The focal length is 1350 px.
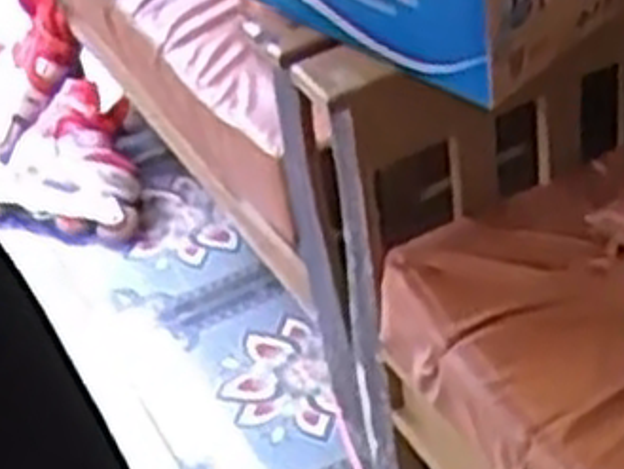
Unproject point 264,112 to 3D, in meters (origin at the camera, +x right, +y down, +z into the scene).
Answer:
(-0.058, -0.149, 1.664)

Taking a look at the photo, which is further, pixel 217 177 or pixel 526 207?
pixel 217 177

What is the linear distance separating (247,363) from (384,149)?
2.108 feet

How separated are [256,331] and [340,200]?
0.583m

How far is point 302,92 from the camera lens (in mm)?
1401

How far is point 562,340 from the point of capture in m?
1.327

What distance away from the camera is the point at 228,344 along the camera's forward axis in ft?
6.829

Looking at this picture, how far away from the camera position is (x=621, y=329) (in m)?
1.295

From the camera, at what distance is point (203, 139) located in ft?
6.320

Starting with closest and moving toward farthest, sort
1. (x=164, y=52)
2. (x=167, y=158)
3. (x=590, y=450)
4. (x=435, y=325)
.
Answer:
(x=590, y=450) < (x=435, y=325) < (x=164, y=52) < (x=167, y=158)

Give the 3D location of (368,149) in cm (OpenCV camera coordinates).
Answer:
(6.0, -9.1, 143.8)

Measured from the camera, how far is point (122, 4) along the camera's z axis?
6.739 feet

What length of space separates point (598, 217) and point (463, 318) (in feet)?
0.612

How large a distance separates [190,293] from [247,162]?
0.481m

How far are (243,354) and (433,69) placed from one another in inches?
32.66

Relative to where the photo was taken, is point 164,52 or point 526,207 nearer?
point 526,207

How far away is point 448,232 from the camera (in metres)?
1.483

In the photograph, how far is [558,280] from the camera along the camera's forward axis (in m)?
1.422

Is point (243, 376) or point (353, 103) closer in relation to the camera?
point (353, 103)

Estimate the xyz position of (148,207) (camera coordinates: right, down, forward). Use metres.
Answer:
(-0.283, -0.047, 2.378)

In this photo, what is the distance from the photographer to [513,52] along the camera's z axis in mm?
1274

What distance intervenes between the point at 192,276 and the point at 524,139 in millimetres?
733

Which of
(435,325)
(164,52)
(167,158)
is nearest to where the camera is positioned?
(435,325)
